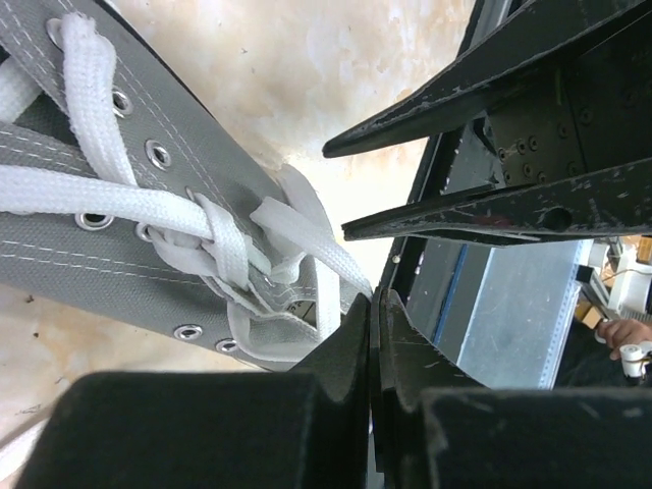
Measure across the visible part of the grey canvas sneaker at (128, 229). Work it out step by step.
True size ~ 7.5 cm
Opposite edges: (102, 314), (176, 77)
Size in pixels = sqrt((176 - 102)**2 + (314 - 77)**2) = 248 px
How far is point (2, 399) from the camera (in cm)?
14.4
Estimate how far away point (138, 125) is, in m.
0.12
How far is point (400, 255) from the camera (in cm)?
33.2
